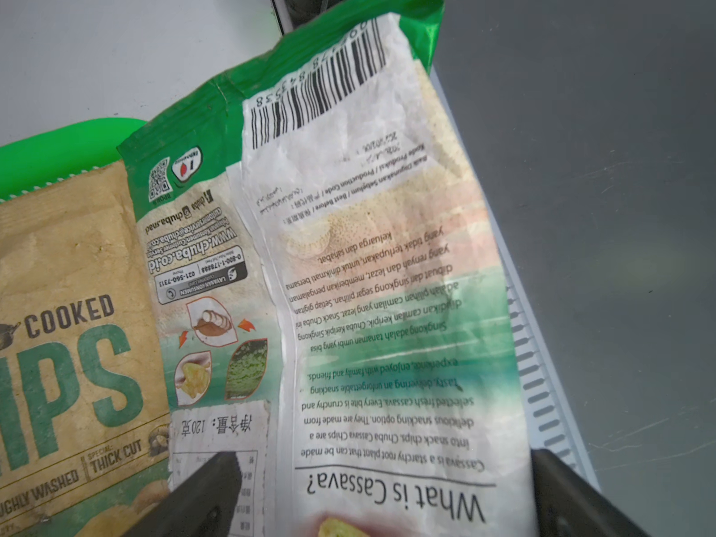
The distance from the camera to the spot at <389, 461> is 3.7 inches.
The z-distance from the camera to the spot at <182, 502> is 2.7 inches.
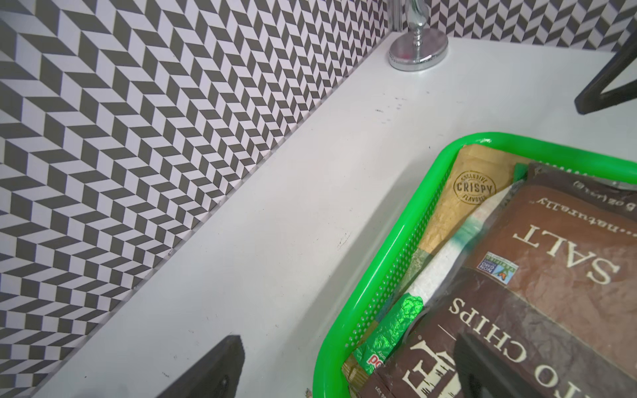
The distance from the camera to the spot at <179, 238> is 19.2 inches.
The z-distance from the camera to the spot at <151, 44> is 13.1 inches.
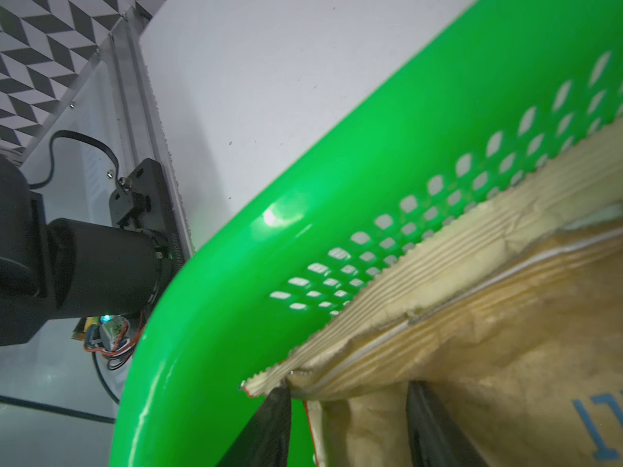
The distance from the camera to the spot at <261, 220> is 2.5 inches.
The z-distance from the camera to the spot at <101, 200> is 12.0 inches.
